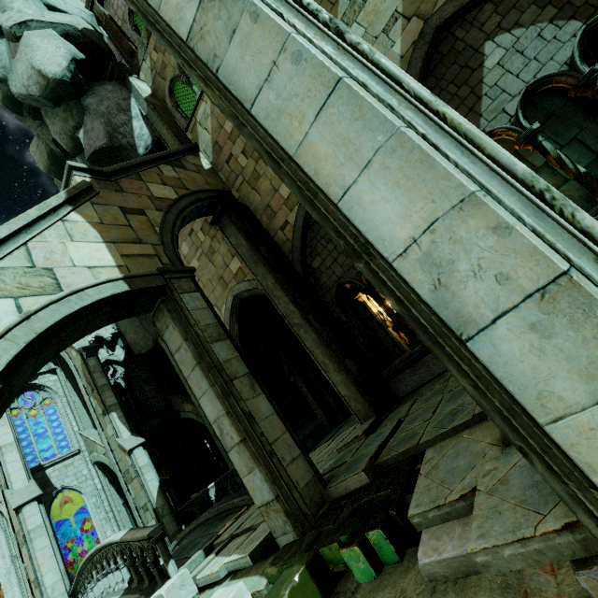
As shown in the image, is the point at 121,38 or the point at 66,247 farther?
the point at 121,38

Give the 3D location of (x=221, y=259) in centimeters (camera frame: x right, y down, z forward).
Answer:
(-267, -137, 1034)

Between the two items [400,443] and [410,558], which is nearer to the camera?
[410,558]

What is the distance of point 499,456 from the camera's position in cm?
235

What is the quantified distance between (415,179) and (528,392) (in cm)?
98

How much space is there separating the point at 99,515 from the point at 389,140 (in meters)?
24.1

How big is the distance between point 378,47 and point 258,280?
5.97 m

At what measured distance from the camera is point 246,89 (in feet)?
5.89

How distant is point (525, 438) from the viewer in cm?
135

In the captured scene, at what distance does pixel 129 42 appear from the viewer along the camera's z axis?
1203 centimetres

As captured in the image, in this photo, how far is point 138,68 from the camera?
11727 mm

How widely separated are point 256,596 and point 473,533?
356 cm

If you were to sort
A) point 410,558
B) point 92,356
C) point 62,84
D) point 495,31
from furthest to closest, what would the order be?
point 92,356 → point 62,84 → point 495,31 → point 410,558

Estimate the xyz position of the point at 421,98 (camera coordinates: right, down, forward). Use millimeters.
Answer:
(580, -947, 1412)

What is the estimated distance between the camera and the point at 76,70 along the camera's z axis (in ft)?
35.2

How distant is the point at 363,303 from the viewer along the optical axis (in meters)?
10.6

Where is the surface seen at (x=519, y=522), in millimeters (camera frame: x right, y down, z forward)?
(1213, 1234, 1648)

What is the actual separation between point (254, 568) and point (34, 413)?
1081 inches

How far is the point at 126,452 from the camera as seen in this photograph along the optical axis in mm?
15297

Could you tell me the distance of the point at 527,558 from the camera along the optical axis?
1568 millimetres

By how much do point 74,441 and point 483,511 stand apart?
24.3 metres

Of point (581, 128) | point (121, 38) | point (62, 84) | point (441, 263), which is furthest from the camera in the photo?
point (121, 38)
